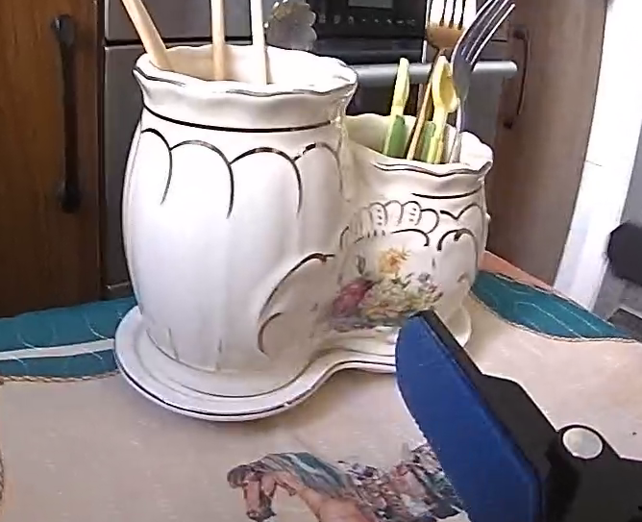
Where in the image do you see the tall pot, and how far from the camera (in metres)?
(229, 222), 0.199 metres

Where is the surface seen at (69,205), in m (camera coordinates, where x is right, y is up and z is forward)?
(-0.193, 0.041, 0.427)

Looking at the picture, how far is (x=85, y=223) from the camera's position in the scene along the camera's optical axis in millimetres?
451

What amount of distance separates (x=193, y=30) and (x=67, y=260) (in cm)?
21.8

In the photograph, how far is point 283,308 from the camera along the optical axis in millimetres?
222

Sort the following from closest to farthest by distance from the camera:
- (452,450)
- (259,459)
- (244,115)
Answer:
(452,450)
(244,115)
(259,459)

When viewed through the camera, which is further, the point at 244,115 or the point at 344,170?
the point at 344,170

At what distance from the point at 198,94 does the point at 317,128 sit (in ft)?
0.144

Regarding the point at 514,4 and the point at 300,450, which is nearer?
the point at 300,450

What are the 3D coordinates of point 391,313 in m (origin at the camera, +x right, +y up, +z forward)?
(0.032, -0.024, 0.266)

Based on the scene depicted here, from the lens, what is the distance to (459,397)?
9.5 cm

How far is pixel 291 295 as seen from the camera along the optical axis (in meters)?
0.220

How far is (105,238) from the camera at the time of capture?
1.545 ft

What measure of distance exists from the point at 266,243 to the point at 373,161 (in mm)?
66

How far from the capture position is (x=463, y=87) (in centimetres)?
29.2

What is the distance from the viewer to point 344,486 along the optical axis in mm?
235

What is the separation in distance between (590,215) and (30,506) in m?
1.223

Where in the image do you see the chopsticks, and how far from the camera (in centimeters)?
(218, 9), 23.8 centimeters

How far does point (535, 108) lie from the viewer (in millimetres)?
916
